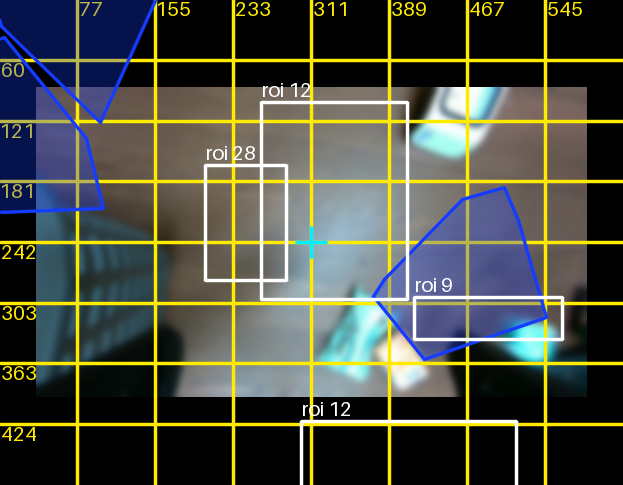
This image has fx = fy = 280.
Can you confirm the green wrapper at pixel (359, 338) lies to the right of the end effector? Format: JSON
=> {"answer": true}
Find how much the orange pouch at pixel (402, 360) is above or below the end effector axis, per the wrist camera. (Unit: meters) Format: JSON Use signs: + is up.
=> {"up_m": -0.257}
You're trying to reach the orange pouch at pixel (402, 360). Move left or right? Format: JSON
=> {"answer": "right"}
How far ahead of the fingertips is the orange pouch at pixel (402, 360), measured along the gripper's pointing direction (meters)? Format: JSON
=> {"answer_m": 0.216}
